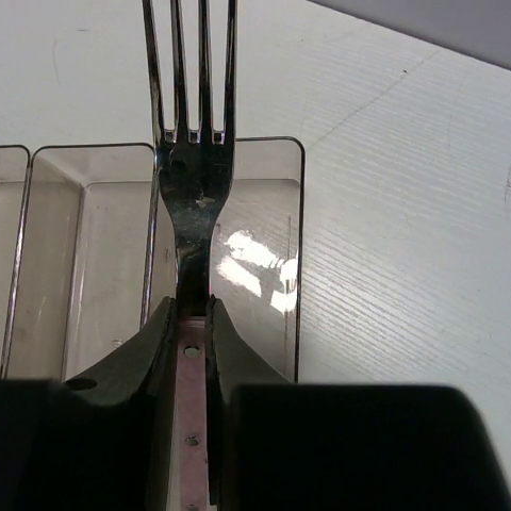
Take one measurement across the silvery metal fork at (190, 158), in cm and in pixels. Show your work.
Real size ≈ 2.4 cm
Endpoints: (154, 158), (233, 158)
Apparent size = 233 − 154 = 79 px
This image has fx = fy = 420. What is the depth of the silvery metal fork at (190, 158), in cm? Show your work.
Depth = focal length × real size / apparent size = 420 × 2.4 / 79 = 12.8 cm
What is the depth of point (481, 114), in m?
0.251
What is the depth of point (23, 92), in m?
0.324
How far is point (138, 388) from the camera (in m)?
0.071
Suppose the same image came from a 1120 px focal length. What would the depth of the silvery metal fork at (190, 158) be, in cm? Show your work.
Depth = focal length × real size / apparent size = 1120 × 2.4 / 79 = 34.0 cm
